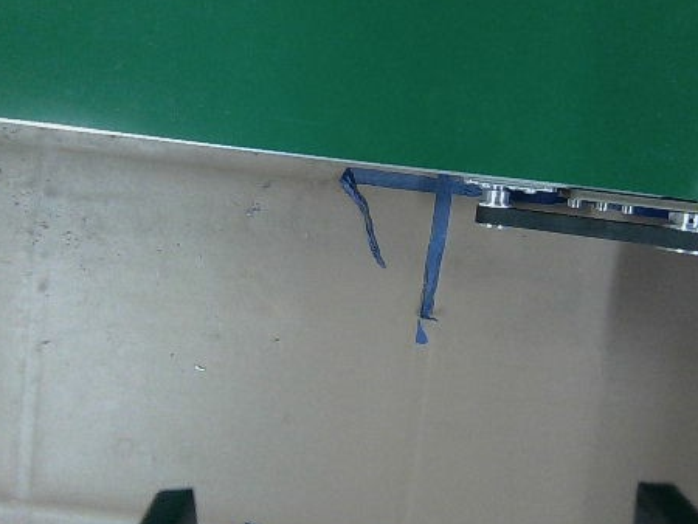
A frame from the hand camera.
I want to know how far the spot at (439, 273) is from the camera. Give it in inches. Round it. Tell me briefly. I'd estimate 18 inches.
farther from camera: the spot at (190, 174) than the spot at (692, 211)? yes
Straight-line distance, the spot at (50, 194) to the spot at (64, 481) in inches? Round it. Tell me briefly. It comes to 7 inches.
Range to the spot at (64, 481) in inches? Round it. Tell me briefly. That's 19 inches.
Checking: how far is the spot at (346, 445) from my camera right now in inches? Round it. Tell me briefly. Roughly 18 inches.
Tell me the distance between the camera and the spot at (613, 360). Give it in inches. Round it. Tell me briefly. Roughly 18 inches from the viewpoint.
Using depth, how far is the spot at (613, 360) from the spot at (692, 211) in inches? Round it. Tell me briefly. The distance is about 5 inches.
